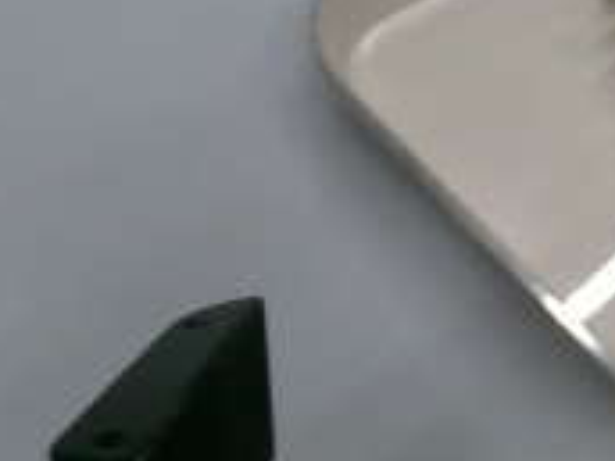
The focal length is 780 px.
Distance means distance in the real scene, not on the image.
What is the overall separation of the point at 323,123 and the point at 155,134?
4.0 centimetres

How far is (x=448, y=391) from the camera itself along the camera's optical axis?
0.157 meters

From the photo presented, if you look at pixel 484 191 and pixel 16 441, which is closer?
pixel 16 441

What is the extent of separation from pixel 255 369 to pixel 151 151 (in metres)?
0.107

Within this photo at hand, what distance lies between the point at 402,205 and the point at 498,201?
23mm

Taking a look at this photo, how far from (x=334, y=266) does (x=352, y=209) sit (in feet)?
0.051

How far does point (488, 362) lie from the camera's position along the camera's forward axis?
16.0cm

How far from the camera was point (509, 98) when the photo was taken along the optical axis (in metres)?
0.195

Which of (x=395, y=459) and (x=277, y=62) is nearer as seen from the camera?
(x=395, y=459)

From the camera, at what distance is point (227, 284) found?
0.175m

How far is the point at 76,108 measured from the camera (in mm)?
204

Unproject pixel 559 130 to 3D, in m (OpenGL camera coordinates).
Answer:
(0.063, 0.025, -0.188)

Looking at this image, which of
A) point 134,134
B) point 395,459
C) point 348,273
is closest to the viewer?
point 395,459

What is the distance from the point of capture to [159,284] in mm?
177

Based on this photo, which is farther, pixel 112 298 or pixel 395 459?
pixel 112 298

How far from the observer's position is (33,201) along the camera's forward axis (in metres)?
0.190

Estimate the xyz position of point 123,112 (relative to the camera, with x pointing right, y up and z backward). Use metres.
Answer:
(-0.043, 0.028, -0.203)

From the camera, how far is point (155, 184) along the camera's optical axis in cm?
19.1

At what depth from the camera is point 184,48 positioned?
213 mm

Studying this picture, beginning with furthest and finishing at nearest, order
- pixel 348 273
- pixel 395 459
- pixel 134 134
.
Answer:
pixel 134 134 → pixel 348 273 → pixel 395 459

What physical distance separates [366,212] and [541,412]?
6.1cm

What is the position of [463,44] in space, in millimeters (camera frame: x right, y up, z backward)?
(41, 49, -205)

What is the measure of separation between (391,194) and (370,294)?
0.088 feet
